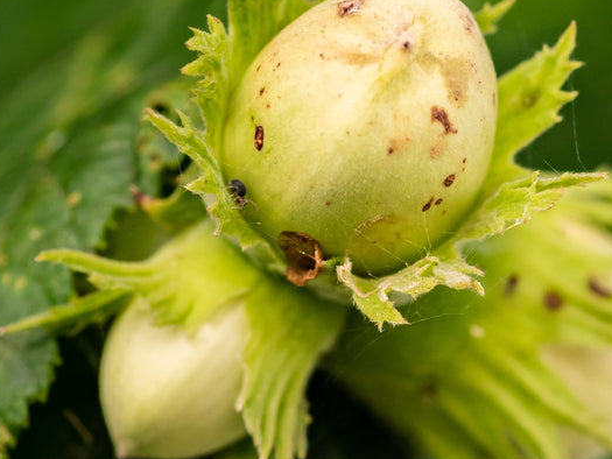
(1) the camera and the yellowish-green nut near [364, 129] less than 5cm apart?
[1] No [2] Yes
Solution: 1
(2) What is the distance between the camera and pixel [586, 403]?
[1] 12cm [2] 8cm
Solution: 1
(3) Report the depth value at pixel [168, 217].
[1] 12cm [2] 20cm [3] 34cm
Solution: 1
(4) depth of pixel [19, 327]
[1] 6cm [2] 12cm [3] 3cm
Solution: 2
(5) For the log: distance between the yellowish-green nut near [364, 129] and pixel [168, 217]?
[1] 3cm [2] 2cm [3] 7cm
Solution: 2
